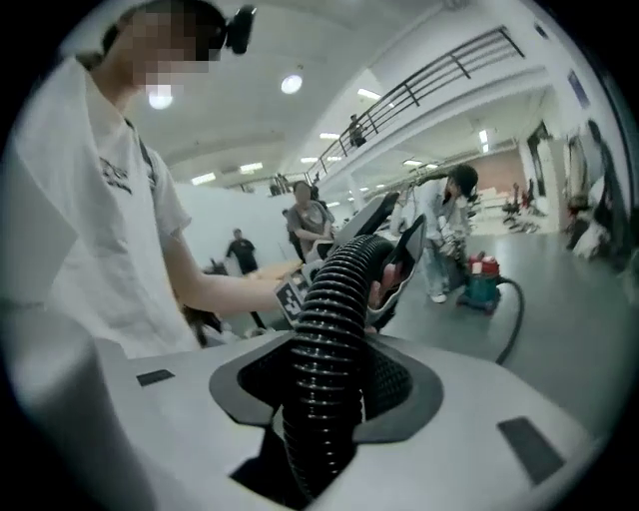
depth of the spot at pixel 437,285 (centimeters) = 131
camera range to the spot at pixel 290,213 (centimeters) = 156
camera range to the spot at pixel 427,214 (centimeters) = 115
